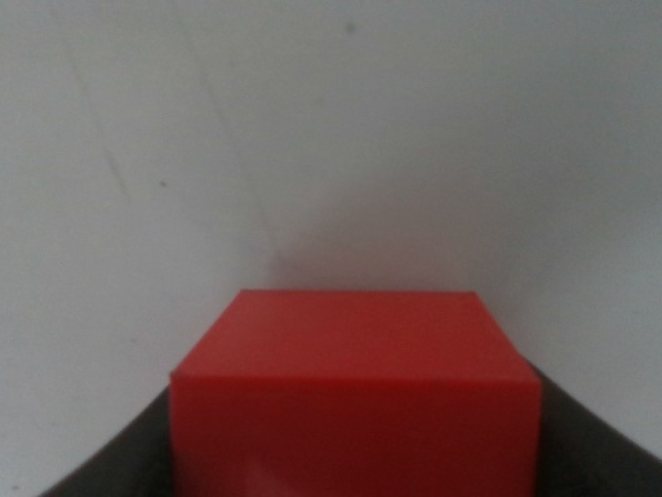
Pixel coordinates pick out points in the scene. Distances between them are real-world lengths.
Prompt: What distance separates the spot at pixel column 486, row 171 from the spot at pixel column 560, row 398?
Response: 2.3 inches

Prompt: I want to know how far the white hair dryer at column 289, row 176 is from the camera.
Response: can't see any white hair dryer

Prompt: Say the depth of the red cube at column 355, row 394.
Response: 3.6 inches

